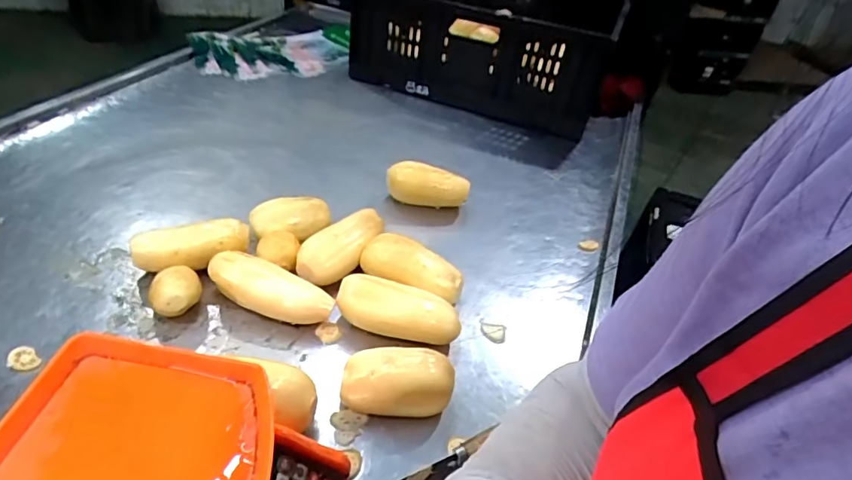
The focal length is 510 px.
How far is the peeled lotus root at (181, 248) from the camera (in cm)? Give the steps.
Opposite edges: (130, 255), (250, 235)
Actual size ≈ 17.2 cm
Size in pixels = √((250 − 130)² + (255 − 235)²) = 122 px
Depth = focal length × actual size ÷ size in pixels = 510 × 17.2 ÷ 122 = 71.9 cm
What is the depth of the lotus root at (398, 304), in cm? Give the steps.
Opposite edges: (336, 295), (461, 330)
Actual size ≈ 17.1 cm
Size in pixels = √((461 − 336)² + (330 − 295)²) = 130 px
Depth = focal length × actual size ÷ size in pixels = 510 × 17.1 ÷ 130 = 67.1 cm
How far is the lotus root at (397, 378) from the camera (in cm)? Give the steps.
Opposite edges: (340, 384), (454, 383)
Actual size ≈ 13.2 cm
Size in pixels = √((454 − 340)² + (384 − 383)²) = 114 px
Depth = focal length × actual size ÷ size in pixels = 510 × 13.2 ÷ 114 = 59.1 cm
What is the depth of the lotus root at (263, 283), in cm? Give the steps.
Opposite edges: (207, 265), (329, 316)
Actual size ≈ 17.5 cm
Size in pixels = √((329 − 207)² + (316 − 265)²) = 132 px
Depth = focal length × actual size ÷ size in pixels = 510 × 17.5 ÷ 132 = 67.6 cm
